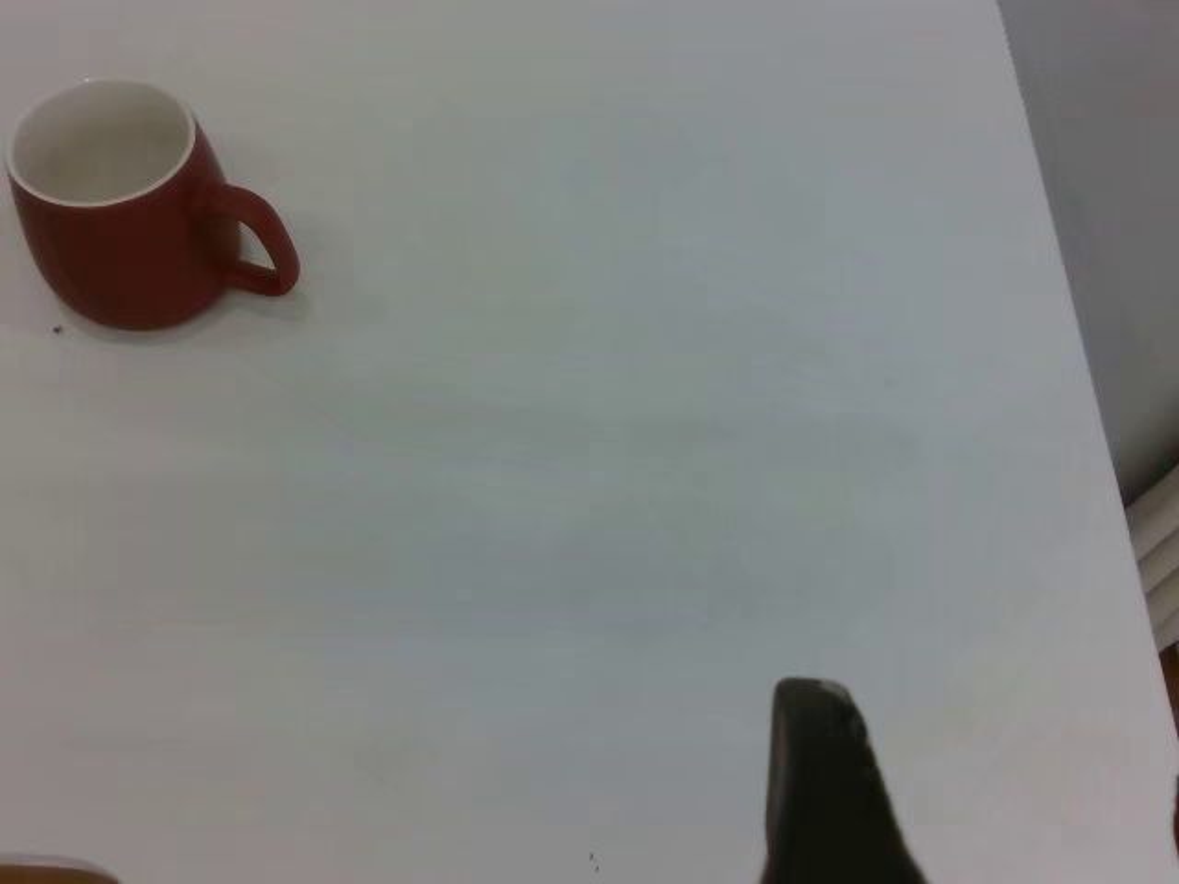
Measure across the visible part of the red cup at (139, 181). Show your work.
True size: about 11.1 cm
Edges: (106, 82), (186, 321)
Size in the image = sqrt((186 - 106)^2 + (321 - 82)^2) = 252 px
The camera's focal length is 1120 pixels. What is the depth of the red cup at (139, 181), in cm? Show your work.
Distance from the camera = focal length * true size / size in the image = 1120 * 11.1 / 252 = 49.3 cm
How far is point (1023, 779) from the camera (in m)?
0.466
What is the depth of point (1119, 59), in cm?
76.0
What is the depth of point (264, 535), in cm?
49.9
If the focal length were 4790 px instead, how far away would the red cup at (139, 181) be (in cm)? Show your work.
Distance from the camera = focal length * true size / size in the image = 4790 * 11.1 / 252 = 211.0 cm
